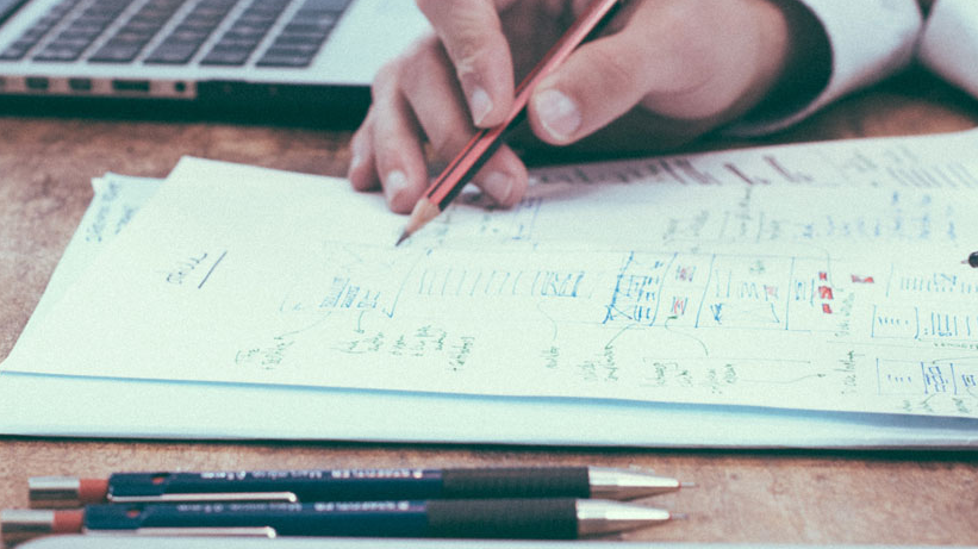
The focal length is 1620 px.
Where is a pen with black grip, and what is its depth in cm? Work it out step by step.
Position in the image: (343, 517)
Endpoints: (0, 522), (672, 517)
Span in the image = sqrt((672 - 0)**2 + (522 - 517)**2) = 672 px
Physical span ~ 13.5 cm
Distance = focal length * physical span / span in the image = 1620 * 13.5 / 672 = 32.5 cm
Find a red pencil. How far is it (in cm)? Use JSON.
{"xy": [562, 50], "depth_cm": 46.2}
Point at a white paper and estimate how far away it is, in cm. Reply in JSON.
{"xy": [580, 288], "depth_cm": 40.4}
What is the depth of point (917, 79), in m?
0.57
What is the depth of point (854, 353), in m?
0.38
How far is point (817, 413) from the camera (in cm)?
36.1
